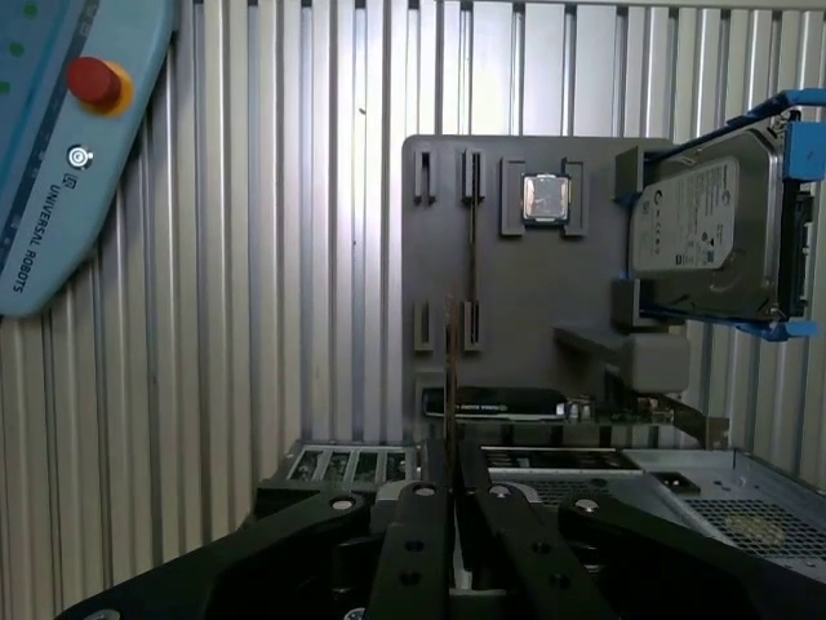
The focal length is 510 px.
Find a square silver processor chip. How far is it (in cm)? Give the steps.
Position in the image: (546, 193)
Endpoints: (546, 173), (546, 224)
Size in pixels = 224 - 173 = 51 px
Actual size ≈ 3.6 cm
Distance = focal length × actual size / size in pixels = 510 × 3.6 / 51 = 36.0 cm
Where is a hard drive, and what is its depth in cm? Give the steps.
Position in the image: (718, 239)
Endpoints: (713, 318), (727, 133)
Size in pixels = √((727 - 713)² + (318 - 133)²) = 186 px
Actual size ≈ 10.0 cm
Distance = focal length × actual size / size in pixels = 510 × 10.0 / 186 = 27.4 cm
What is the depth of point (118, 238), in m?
0.384
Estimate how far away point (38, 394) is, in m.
0.391
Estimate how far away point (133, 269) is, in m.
0.386
